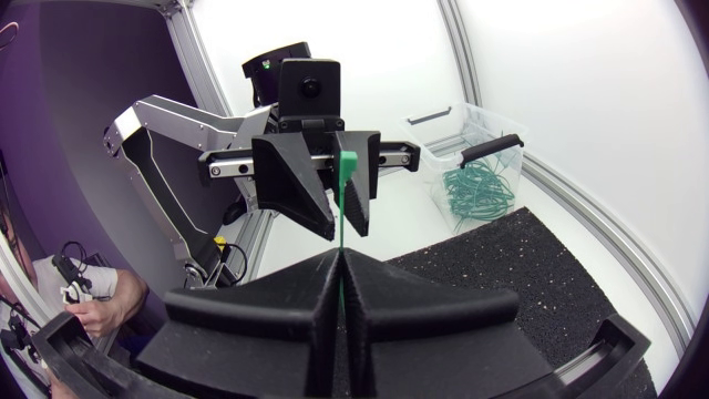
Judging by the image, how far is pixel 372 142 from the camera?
16.0cm

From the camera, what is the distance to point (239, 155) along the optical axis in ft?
0.550

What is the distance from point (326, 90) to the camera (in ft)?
0.578

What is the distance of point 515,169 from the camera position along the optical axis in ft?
1.196

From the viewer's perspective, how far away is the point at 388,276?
0.203 feet

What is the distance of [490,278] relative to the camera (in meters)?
0.315

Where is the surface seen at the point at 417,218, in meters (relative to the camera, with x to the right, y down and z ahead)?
(0.157, 0.069, 0.524)

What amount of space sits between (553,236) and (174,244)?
671 millimetres

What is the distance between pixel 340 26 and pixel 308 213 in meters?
0.635

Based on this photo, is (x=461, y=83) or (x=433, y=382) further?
(x=461, y=83)

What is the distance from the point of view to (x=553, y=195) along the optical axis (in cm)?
39.3

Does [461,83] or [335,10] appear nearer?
[335,10]

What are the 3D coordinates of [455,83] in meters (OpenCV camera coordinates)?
(0.338, -0.313, 0.664)

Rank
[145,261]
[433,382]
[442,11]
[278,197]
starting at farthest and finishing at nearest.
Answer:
[145,261] → [442,11] → [278,197] → [433,382]

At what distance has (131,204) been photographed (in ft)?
3.608

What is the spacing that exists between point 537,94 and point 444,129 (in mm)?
350

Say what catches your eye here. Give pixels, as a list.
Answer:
- transparent bin [443, 142]

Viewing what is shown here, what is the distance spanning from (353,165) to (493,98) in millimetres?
686
